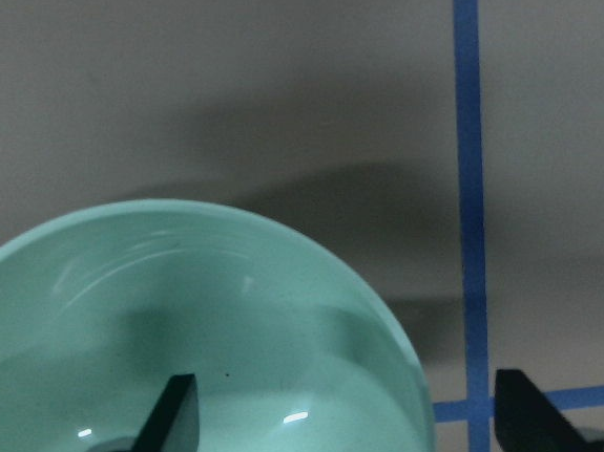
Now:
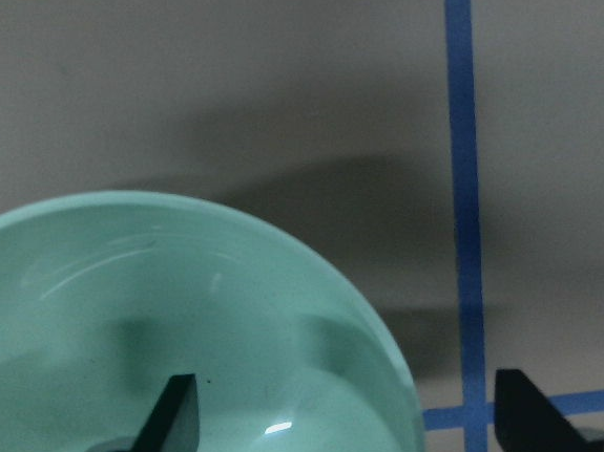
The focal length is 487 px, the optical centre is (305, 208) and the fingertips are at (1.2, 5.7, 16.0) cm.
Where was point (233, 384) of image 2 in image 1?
[250, 376]
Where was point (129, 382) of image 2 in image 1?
[153, 374]
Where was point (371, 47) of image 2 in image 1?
[378, 47]
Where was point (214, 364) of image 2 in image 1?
[232, 358]
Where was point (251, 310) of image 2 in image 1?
[266, 307]
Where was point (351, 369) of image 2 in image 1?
[365, 360]
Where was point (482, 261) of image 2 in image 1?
[486, 257]
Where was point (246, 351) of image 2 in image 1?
[260, 345]
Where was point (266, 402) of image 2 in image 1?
[281, 394]
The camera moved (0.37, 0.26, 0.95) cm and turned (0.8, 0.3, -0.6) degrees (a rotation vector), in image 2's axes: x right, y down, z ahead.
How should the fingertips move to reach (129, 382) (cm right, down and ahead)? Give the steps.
Same point in image 1: (153, 374)
Lens distortion: small
Without the rotation = (153, 374) rotated by (-0.8, -0.3, 0.6) degrees = (148, 380)
Disparity in x = 148 - 129 = 19 px
Pixels from centre = 148 - 305 = -157 px
Depth = (focal length · move right - pixels from centre · move ahead) / disparity = (487 · 0.37 - (-157) · 0.95) / 19 = (180.19 - (-149.15)) / 19 = 329.34 / 19 = 17.3 cm
Right of the camera = (x - centre x) · depth / focal length = (129 - 305) · 17.3 / 487 = -6.3 cm
Down from the camera = (y - centre y) · depth / focal length = (382 - 208) · 17.3 / 487 = 6.2 cm
Offset = (right, down, depth) - fingertips = (-6.3, 6.2, 17.3) - (1.2, 5.7, 16.0) = (-7.5, 0.5, 1.3) cm
If I closed now, would that point be between the fingertips? no
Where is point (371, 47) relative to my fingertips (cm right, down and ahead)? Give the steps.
Same point in image 1: (378, 47)
Lens distortion: small
Without the rotation = (378, 47) rotated by (-0.8, -0.3, 0.6) degrees = (377, 55)
Disparity in y = 55 - 47 = 8 px, too small to triangulate
Depth by eye ≈ 17.8 cm
Right of the camera = (x - centre x) · depth / focal length = (371 - 305) · 17.8 / 487 = 2.4 cm
Down from the camera = (y - centre y) · depth / focal length = (47 - 208) · 17.8 / 487 = -5.9 cm
Offset = (right, down, depth) - fingertips = (2.4, -5.9, 17.8) - (1.2, 5.7, 16.0) = (1.2, -11.6, 1.8) cm
If I closed now, would that point be between the fingertips? no
